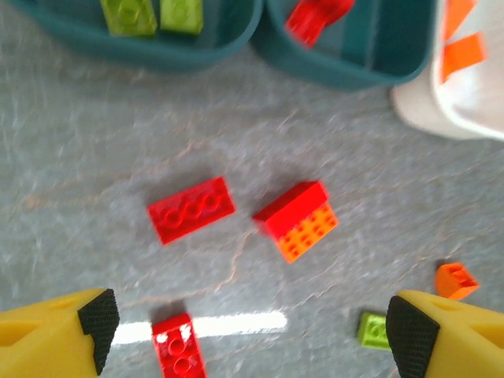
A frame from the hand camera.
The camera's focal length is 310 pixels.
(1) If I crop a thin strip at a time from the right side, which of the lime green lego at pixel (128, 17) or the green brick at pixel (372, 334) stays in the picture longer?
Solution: The lime green lego.
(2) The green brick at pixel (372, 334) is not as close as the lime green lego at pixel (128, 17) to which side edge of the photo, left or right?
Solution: Left.
